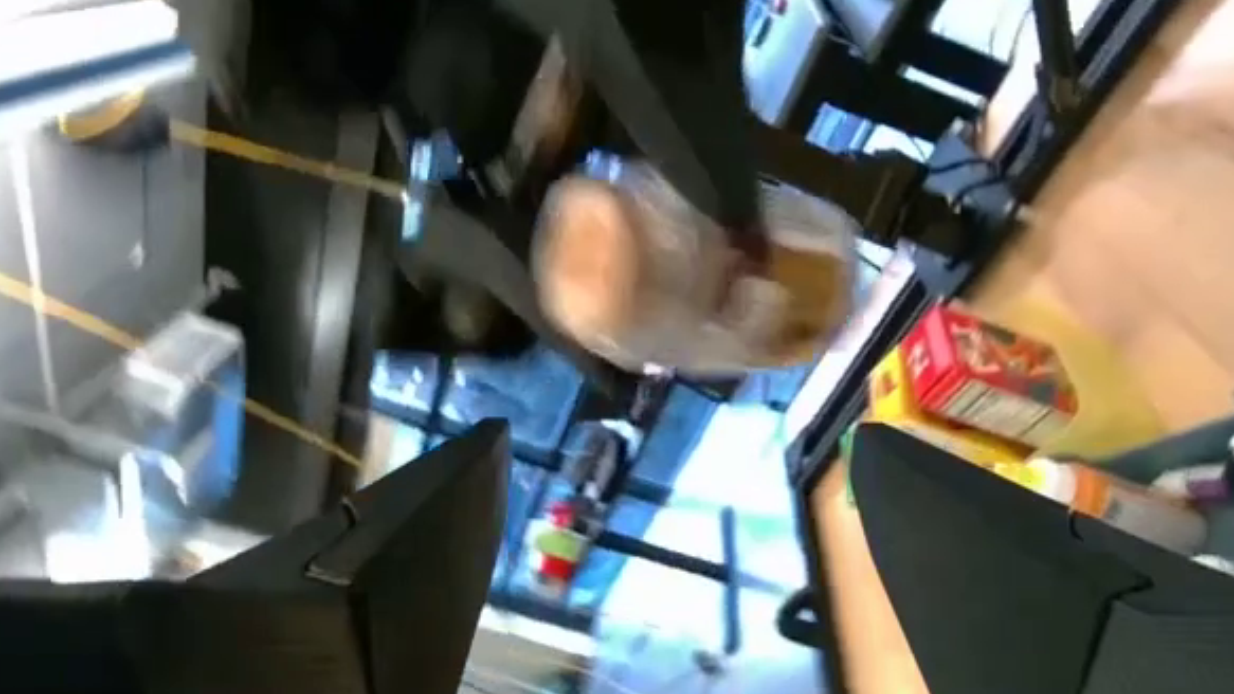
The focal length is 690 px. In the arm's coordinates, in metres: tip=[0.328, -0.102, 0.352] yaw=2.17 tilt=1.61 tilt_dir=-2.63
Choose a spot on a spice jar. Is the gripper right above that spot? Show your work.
Spice jar: pixel (655, 295)
Spot straight below the gripper: right of the picture
Error right in the picture ~ 0.017 m, ignoring height (the point only appears left of the landing spot because of the viewpoint)
Error up in the picture ~ 0.023 m
Picture right, in the arm's axes = (cos(yaw), sin(yaw)) = (cos(2.17), sin(2.17)) = (-0.564, 0.826)
Picture up, in the arm's axes = (-sin(yaw), cos(yaw)) = (-0.826, -0.564)
Move = error right * picture right + error up * picture up = 0.017 * (-0.564, 0.826) + 0.023 * (-0.826, -0.564) = (-0.029, 0.001) m
Goal = tip + move = (0.328, -0.102) + (-0.029, 0.001) = (0.299, -0.101) m
Length of the move = sqrt((-0.029)**2 + 0.001**2) = 0.029 m
Lined up (within 0.02 m)? 0.029 >= 0.02, so no
